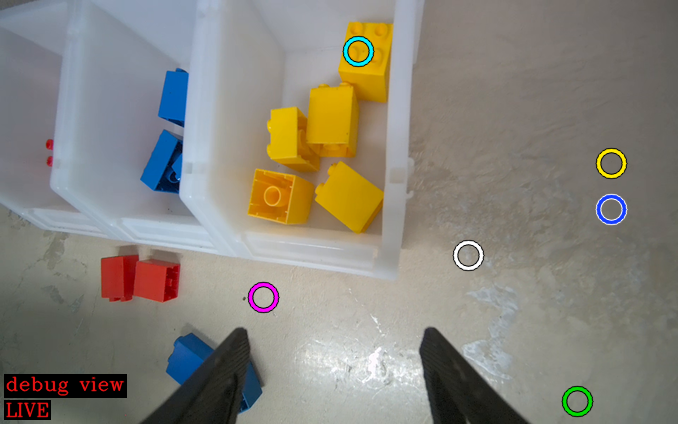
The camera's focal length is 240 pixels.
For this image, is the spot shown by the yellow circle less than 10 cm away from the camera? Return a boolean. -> False
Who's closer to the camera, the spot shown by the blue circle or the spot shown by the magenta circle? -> The spot shown by the blue circle
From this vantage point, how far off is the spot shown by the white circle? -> About 17.3 cm
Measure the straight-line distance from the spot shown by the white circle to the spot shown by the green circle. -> About 10.4 cm
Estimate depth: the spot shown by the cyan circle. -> About 15.8 cm
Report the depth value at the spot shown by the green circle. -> About 15.3 cm
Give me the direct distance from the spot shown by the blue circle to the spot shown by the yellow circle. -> About 2.8 cm
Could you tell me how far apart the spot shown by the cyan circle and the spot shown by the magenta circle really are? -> About 19.8 cm
